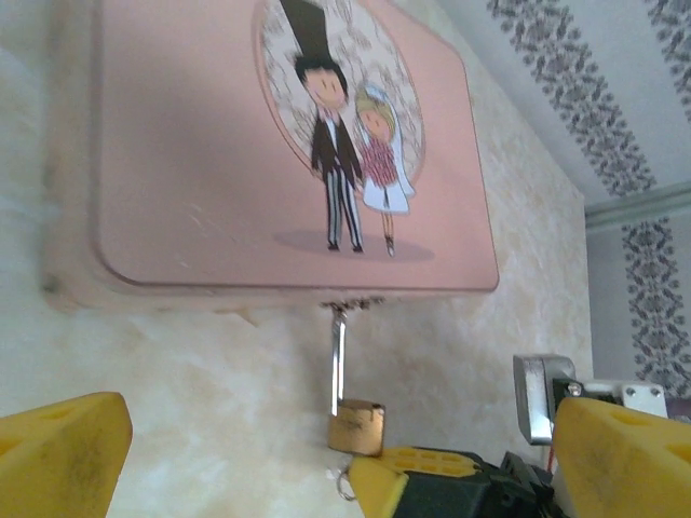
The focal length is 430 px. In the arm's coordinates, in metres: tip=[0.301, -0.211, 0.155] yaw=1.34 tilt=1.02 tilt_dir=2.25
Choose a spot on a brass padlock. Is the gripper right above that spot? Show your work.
Brass padlock: at (356, 421)
Spot straight below the gripper: (116, 398)
Error right in the image ≈ 0.105 m
Error up in the image ≈ -0.011 m
Image right, in the arm's axes = (cos(yaw), sin(yaw)) = (cos(1.34), sin(1.34)) = (0.229, 0.973)
Image up, in the arm's axes = (-sin(yaw), cos(yaw)) = (-0.973, 0.229)
Move = error right × image right + error up × image up = 0.105 × (0.229, 0.973) + (-0.011) × (-0.973, 0.229) = (0.035, 0.100) m
Target = tip + move = (0.301, -0.211) + (0.035, 0.100) = (0.336, -0.111) m
Distance to move = √(0.035² + 0.100²) = 0.106 m
Lined up (within 0.02 m)? 0.106 ≥ 0.02, so no
